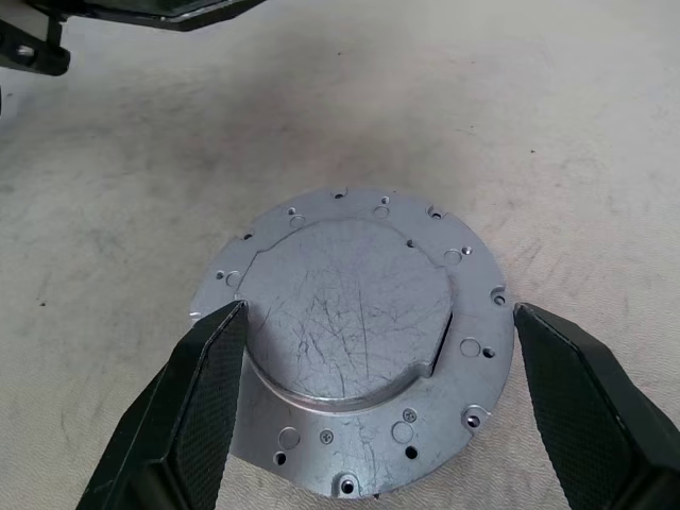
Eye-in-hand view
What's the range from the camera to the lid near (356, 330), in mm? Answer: 102 mm
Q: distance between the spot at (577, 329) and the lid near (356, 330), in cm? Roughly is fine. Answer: 5 cm
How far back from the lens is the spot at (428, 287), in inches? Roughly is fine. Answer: 4 in
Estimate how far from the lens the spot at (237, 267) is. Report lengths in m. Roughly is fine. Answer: 0.12 m
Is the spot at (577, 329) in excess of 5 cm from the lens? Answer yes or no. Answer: Yes
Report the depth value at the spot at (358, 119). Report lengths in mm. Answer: 220 mm
